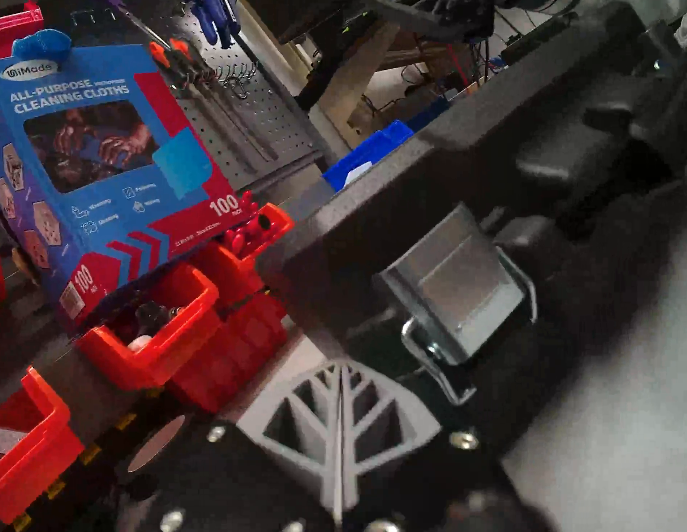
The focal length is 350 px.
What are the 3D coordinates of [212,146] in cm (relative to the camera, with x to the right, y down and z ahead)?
(-23.6, -21.6, 61.8)

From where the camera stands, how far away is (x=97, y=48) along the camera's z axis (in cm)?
30.7

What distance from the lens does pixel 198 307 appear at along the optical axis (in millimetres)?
310

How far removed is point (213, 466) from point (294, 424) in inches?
1.09

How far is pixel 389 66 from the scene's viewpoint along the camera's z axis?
141.3 cm

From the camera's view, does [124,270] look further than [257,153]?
No

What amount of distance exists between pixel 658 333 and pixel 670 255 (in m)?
0.052

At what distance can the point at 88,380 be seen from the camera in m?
0.351

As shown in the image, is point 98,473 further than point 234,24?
No

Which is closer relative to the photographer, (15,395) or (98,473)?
(15,395)

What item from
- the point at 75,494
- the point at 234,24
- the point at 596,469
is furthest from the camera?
the point at 234,24

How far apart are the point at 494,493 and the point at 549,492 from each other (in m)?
0.063

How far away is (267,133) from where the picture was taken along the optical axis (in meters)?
0.726

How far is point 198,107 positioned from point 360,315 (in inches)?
25.06

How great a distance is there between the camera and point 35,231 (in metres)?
0.275

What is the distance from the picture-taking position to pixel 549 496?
0.320 ft

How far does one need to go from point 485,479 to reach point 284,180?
0.741 m

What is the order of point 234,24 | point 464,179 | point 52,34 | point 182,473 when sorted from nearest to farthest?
1. point 182,473
2. point 464,179
3. point 52,34
4. point 234,24

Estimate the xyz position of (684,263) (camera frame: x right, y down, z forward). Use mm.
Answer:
(152, -1, 132)

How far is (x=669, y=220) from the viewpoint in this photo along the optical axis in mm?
161

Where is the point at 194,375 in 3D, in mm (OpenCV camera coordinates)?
(-161, 118, 366)

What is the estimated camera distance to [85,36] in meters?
0.510

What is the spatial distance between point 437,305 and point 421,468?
0.061m
